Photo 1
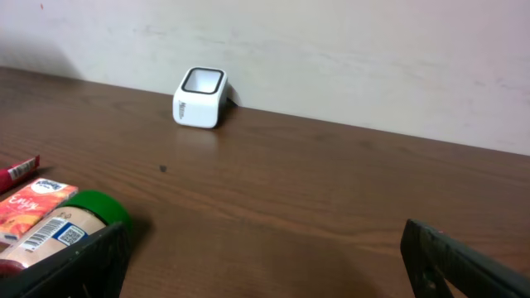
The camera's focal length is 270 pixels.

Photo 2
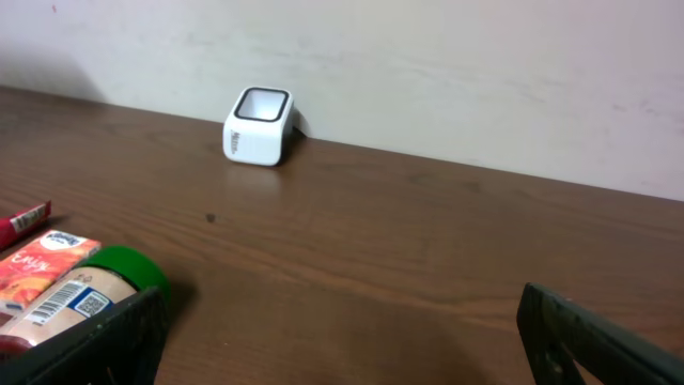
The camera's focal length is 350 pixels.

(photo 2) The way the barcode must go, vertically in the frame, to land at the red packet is up.
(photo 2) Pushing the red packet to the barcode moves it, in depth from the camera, closer
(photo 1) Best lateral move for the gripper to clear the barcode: right.
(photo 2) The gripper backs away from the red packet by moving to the right.
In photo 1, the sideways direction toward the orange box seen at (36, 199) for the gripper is left.
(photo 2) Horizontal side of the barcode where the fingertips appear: right
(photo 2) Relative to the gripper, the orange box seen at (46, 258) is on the left.
